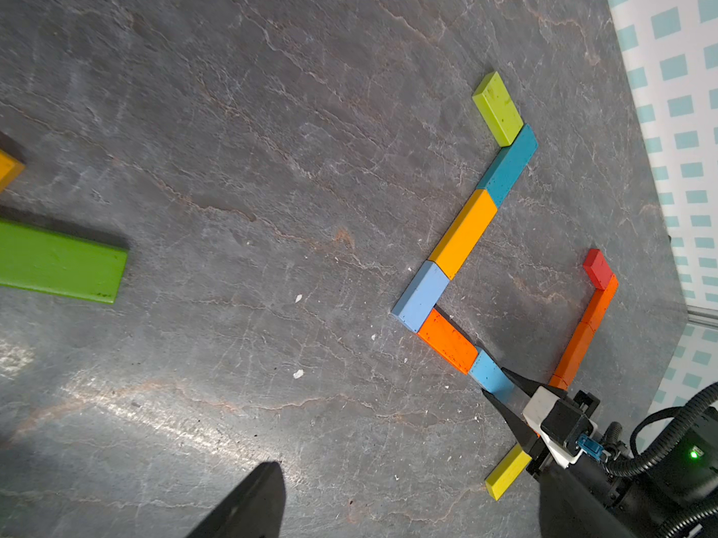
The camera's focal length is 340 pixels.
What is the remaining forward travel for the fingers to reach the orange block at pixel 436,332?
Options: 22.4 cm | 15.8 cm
22.4 cm
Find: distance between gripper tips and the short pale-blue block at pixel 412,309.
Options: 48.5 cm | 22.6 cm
22.6 cm
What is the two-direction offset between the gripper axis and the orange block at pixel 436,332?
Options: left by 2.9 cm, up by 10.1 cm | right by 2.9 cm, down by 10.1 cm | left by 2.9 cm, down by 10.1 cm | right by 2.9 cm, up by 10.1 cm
right by 2.9 cm, down by 10.1 cm
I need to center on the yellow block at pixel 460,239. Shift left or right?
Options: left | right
right
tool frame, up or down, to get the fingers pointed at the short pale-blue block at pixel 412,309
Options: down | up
down
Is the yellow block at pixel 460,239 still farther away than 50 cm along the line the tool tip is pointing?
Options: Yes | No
No
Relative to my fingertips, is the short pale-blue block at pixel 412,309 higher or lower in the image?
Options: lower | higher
higher
